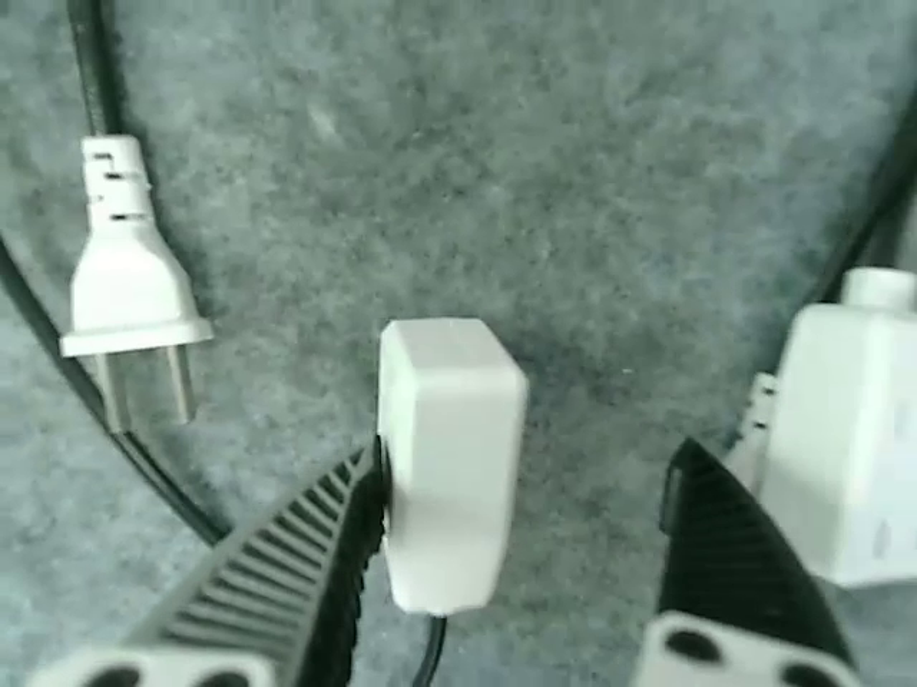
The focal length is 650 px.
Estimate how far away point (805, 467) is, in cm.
12.1
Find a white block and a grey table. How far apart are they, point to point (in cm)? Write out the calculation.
White block: at (447, 458), depth ≈ 11.0 cm
Grey table: at (573, 172), depth ≈ 11.7 cm
Difference across the image ≈ 5.5 cm
Depth difference = 11.7 − 11.0 = 0.7 cm
Total distance = √(difference across the image² + depth difference²) = √(5.5² + 0.7²) = 5.5 cm
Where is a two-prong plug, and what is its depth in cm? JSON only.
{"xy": [132, 294], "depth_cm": 11.3}
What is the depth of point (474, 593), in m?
0.12
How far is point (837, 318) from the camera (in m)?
0.12
